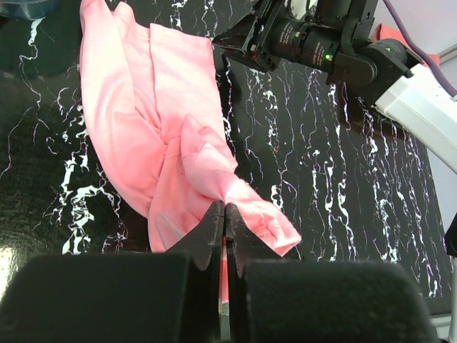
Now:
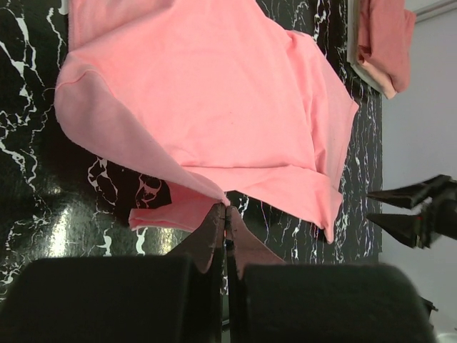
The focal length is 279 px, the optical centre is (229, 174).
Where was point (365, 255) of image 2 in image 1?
[431, 295]
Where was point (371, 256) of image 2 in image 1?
[441, 297]
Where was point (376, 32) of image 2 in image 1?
hidden
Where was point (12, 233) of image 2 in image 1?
[105, 243]
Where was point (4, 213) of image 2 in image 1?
[102, 230]
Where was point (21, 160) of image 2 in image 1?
[112, 198]
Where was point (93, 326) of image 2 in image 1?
on the gripper
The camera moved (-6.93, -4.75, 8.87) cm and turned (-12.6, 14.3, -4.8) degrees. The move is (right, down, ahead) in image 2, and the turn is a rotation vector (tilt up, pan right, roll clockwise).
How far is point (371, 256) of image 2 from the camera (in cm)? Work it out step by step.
In image 1: (441, 297)
Lens distortion: small
Corrected for the turn = (441, 297) rotated by (12.6, -14.3, 4.8) degrees = (331, 230)
Disparity in x = 331 - 371 = -40 px
Pixels from centre = 331 - 229 = 102 px
Depth = (focal length * move right - pixels from centre * move ahead) / disparity = (279 * (-6.93) - 102 * 8.87) / (-40) = (-1933.47 - 904.74) / (-40) = -2838.21 / (-40) = 71.0 cm
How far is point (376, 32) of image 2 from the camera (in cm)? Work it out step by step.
In image 1: hidden, so can't triangulate
Depth ~ 57.5 cm
